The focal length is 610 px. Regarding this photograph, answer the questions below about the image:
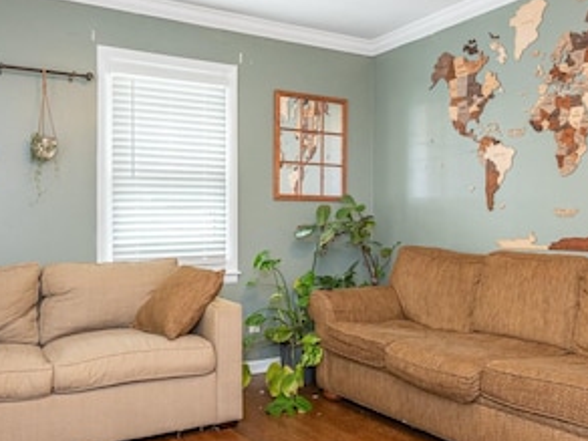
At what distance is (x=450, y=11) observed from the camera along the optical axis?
4.30 meters

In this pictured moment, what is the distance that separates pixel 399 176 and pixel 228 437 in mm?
2502

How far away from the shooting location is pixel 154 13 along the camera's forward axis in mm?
4344

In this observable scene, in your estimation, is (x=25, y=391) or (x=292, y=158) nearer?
(x=25, y=391)

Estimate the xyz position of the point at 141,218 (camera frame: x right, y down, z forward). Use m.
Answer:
(-1.02, 0.00, 4.34)

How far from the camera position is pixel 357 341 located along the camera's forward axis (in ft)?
11.6

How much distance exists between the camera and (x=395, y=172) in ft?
16.1

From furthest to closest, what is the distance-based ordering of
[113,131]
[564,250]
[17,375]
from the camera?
1. [113,131]
2. [564,250]
3. [17,375]

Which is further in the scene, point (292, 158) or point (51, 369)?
point (292, 158)

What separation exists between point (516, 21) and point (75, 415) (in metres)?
3.40

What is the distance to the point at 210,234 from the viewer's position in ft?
14.9

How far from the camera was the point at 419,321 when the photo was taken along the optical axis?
3.92 meters

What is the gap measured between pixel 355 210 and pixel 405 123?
788mm

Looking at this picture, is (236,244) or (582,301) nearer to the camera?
(582,301)

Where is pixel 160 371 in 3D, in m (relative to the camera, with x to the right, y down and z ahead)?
(-0.68, 0.79, 3.24)

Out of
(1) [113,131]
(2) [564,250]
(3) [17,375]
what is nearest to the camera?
(3) [17,375]

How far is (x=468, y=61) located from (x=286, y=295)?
2.10 m

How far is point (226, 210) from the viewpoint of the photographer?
4.59 meters

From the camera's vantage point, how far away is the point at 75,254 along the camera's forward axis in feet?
13.5

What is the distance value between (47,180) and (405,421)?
8.67 feet

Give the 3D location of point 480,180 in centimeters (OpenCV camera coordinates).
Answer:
(128, -27, 410)

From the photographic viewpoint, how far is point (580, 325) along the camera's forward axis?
299 centimetres

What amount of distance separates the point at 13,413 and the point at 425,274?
2468 millimetres
